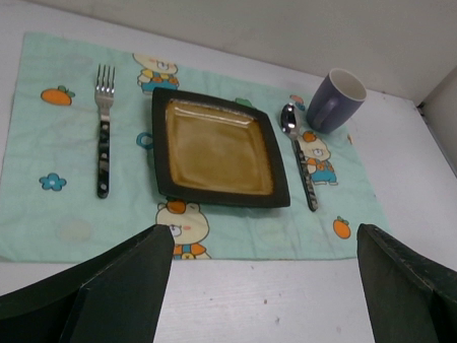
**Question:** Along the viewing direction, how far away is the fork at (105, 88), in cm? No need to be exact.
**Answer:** Close to 56 cm.

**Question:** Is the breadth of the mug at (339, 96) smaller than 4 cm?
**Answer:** no

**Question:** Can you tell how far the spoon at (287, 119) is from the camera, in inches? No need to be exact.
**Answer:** It's 27 in away.

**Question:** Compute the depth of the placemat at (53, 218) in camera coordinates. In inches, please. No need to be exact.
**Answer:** Close to 17 in.

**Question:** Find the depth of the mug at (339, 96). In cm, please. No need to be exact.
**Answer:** Maybe 67 cm.

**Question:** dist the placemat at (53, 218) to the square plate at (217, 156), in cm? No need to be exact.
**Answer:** They're about 23 cm apart.

